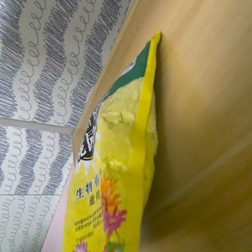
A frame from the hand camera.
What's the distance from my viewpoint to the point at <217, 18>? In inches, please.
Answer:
Approx. 4.7 inches
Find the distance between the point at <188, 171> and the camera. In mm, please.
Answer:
Approx. 124 millimeters
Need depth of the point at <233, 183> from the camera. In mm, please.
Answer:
Approx. 100 millimeters
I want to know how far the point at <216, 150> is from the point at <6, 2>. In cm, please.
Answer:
Approx. 29.0 centimeters
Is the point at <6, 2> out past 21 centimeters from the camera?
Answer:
Yes
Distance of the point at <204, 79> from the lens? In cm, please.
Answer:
Approx. 12.2 centimeters
